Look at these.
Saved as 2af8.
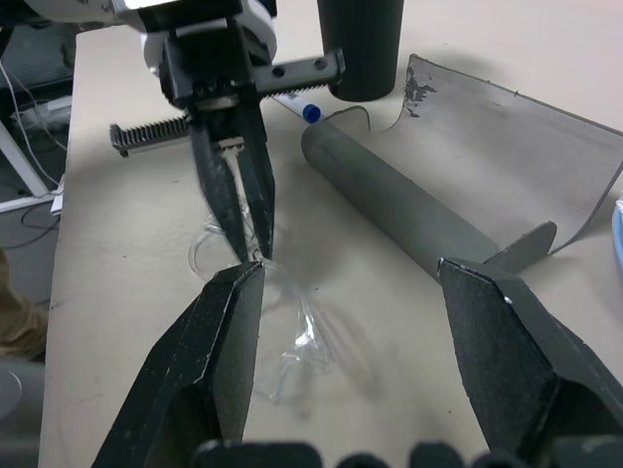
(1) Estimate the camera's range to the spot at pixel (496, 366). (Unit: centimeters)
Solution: 7.2
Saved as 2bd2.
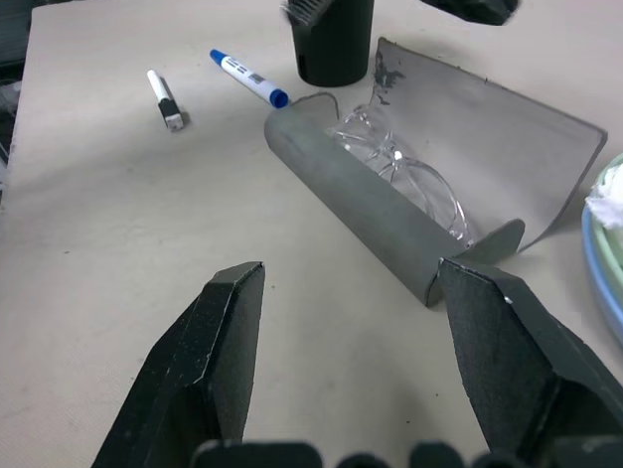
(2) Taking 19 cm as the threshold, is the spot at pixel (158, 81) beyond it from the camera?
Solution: Yes.
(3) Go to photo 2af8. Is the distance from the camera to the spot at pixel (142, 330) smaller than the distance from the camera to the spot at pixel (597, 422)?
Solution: No.
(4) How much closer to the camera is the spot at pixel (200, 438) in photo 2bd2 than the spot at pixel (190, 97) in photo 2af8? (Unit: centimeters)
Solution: 8.0
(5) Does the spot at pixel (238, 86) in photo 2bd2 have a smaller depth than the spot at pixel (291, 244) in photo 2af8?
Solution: No.
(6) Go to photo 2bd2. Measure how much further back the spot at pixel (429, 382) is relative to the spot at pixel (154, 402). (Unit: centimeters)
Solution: 3.3
